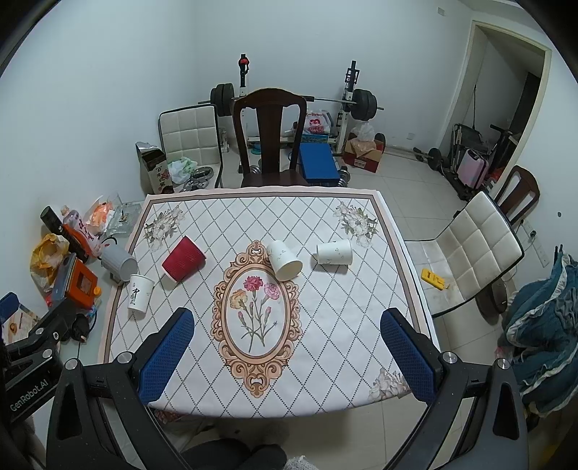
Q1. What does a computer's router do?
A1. Directs data between networks.

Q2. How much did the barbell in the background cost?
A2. Can't tell from the photo.

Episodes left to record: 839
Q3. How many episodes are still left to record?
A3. There are 839 episodes left to record.

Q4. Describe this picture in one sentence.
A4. A black gripper is held over a table with a floral-patterned cover and several cups on it, in a room with chairs, a barbell and assorted household items.

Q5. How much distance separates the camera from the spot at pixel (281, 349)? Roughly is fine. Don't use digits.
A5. Forty-eight centimetres.

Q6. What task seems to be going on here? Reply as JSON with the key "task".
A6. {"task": "handling cups on a table with a gripper"}

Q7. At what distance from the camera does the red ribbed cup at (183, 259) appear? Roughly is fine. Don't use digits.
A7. Fifty-three centimetres.

